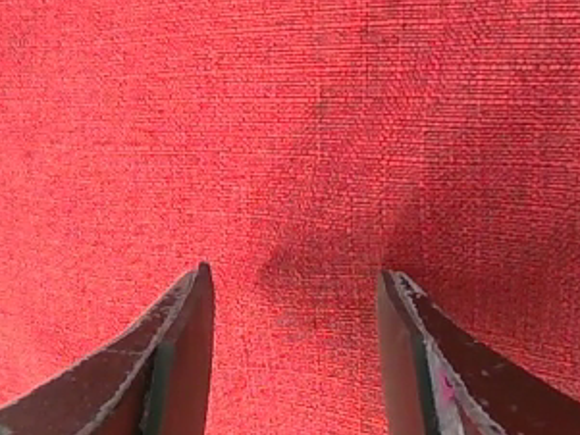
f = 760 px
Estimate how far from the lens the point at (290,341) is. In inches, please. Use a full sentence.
Seen from the camera, the point at (290,341) lies at a depth of 6.7 inches.
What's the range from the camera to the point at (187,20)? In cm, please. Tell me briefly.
The depth of the point at (187,20) is 16.5 centimeters.
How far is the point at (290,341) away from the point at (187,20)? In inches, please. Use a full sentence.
The direct distance between the point at (290,341) and the point at (187,20) works out to 2.9 inches.
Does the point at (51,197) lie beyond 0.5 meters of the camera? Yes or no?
no
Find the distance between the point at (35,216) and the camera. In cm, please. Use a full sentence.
From the lens, the point at (35,216) is about 20.6 centimeters away.
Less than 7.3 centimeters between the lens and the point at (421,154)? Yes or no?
no
